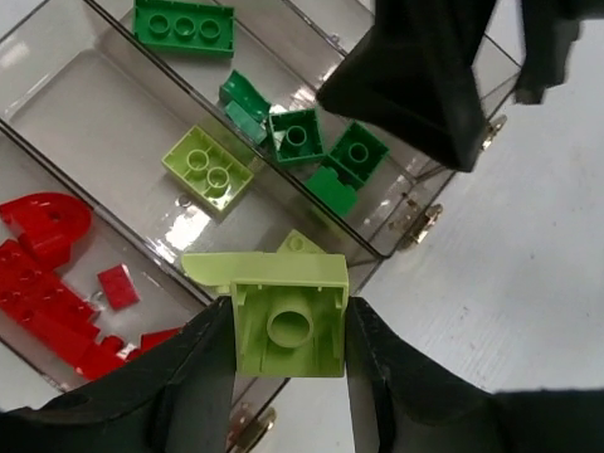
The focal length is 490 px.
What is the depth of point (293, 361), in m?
0.15
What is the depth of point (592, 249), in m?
0.38
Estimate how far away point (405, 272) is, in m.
0.35
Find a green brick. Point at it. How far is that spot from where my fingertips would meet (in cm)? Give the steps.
Where the fingertips would meet: pixel (288, 307), depth ≈ 14.9 cm
Green brick: pixel (169, 25), depth ≈ 31.2 cm
Forward = object depth - fingertip depth = 31.2 - 14.9 = 16.3 cm
Right of the fingertips ≈ -8.3 cm
Down from the fingertips ≈ -16.1 cm
Total distance = √(forward² + right² + down²) = √(16.3² + (-8.3)² + (-16.1)²) = 24.4 cm
